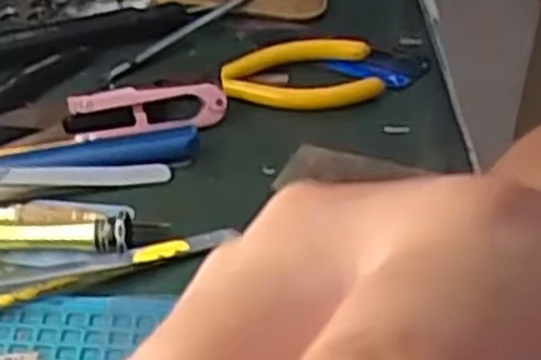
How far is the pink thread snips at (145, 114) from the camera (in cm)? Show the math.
Opposite edges: (64, 118), (228, 103)
True size parallel to the image plane ≈ 7.2 cm
Apparent size = √((228 - 64)² + (118 - 103)²) = 165 px
Focal length ≈ 880 px
Depth = focal length · true size / apparent size = 880 · 7.2 / 165 = 38.4 cm
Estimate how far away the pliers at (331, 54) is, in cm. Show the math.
Opposite edges: (219, 80), (421, 67)
True size parallel to the image plane ≈ 9.6 cm
Apparent size = √((421 - 219)² + (80 - 67)²) = 202 px
Depth = focal length · true size / apparent size = 880 · 9.6 / 202 = 41.8 cm
